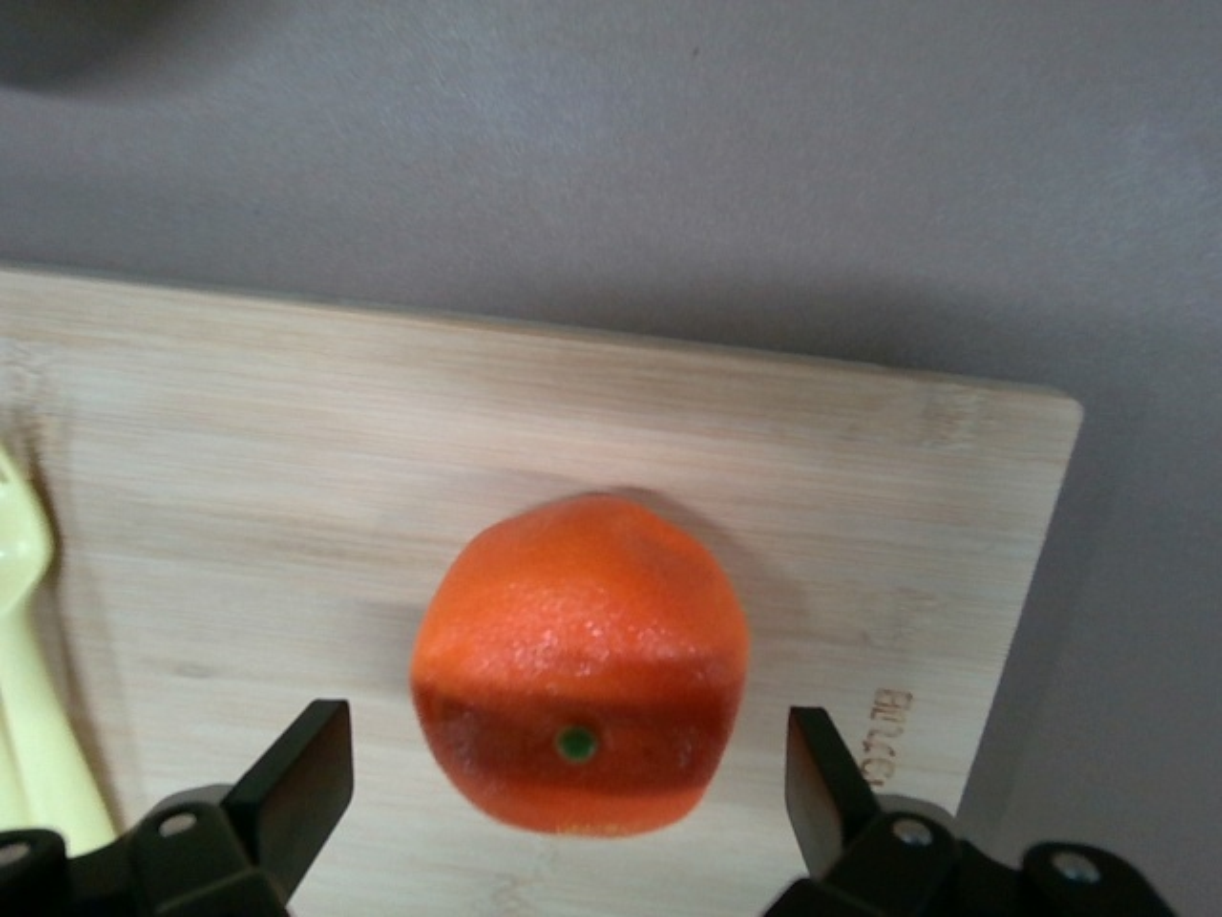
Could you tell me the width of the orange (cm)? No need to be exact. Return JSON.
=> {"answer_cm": 7}
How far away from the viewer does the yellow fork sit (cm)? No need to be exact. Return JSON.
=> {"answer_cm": 20}
